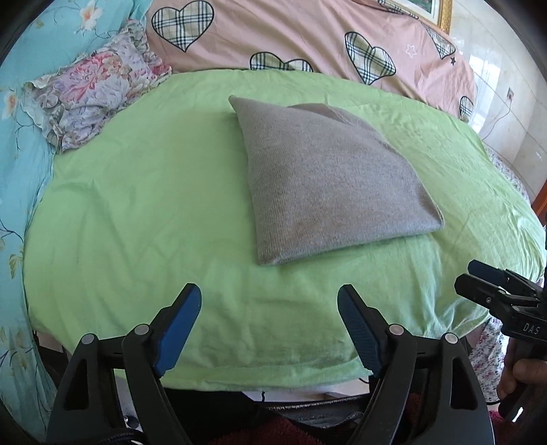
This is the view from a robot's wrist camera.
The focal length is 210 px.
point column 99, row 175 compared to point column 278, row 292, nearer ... point column 278, row 292
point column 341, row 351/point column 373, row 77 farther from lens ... point column 373, row 77
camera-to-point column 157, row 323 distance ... 7.2 centimeters
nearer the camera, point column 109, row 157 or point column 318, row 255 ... point column 318, row 255
